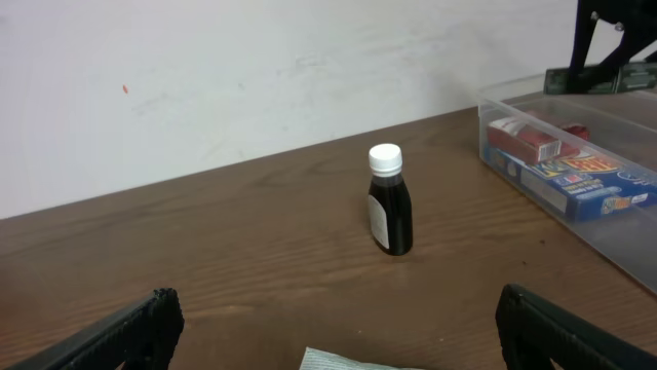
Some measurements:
- Check whether the container at (591,186) sits less than 200 millimetres away from the jaw tips. True or false?
- false
- how far forward along the gripper's axis is the bottle at (388,199) relative to the finger tips
- 205 millimetres
- What left-right shift would put the TCP in line with the bottle at (388,199)?
- 54 millimetres right
